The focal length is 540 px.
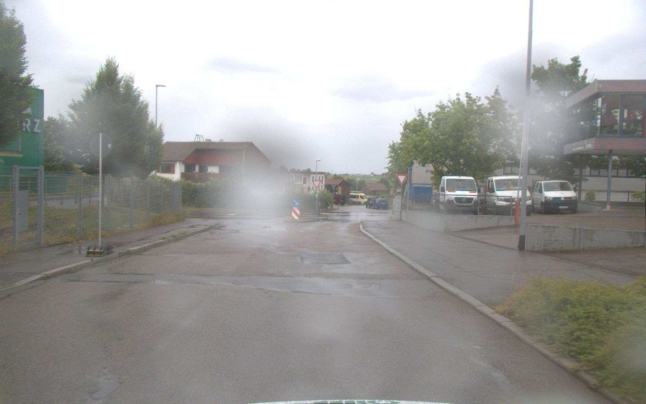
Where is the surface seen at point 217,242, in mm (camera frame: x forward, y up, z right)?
(19535, -1506, -3986)

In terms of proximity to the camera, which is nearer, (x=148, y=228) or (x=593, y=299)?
(x=593, y=299)

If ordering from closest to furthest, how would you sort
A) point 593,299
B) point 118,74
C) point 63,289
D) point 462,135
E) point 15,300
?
point 593,299, point 15,300, point 63,289, point 118,74, point 462,135

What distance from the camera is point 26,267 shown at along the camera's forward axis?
37.4 feet

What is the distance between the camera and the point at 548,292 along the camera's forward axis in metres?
7.04

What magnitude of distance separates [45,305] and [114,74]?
72.0 ft

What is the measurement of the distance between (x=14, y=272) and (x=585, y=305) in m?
10.2

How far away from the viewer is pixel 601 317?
5512 millimetres

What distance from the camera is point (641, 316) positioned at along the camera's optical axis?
4.98 meters

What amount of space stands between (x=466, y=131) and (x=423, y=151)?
10.5 ft

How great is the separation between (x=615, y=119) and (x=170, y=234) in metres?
24.7

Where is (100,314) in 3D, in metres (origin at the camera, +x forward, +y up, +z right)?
(7.09, -1.44, -2.98)

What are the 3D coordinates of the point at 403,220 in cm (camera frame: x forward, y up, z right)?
(3557, -134, 491)

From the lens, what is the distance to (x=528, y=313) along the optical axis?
653cm

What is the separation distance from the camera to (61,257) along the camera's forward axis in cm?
1336

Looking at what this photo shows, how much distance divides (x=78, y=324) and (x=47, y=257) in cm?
780

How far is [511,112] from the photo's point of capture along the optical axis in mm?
38716

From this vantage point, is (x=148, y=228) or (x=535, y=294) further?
(x=148, y=228)

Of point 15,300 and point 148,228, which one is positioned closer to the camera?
point 15,300

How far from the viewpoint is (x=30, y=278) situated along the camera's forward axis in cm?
1014

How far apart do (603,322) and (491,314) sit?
2001 millimetres

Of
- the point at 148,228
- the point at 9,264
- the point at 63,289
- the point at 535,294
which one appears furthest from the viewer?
the point at 148,228

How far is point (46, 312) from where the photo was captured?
738cm
